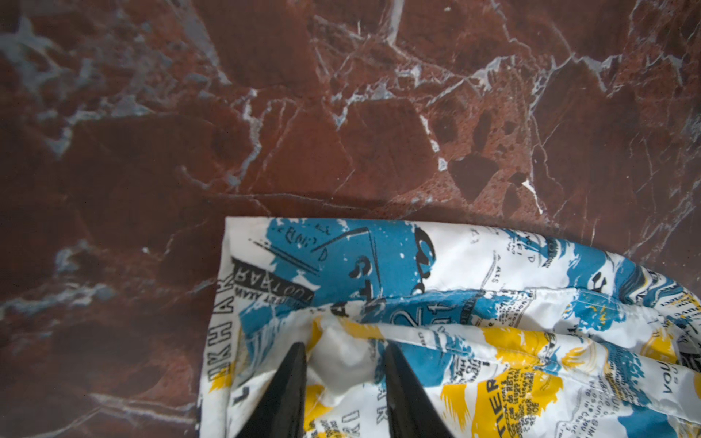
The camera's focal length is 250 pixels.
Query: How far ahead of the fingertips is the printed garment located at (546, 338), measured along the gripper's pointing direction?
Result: Roughly 4.0 centimetres.
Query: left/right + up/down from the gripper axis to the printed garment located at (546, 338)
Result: 12.2 centimetres right; 4.1 centimetres down.
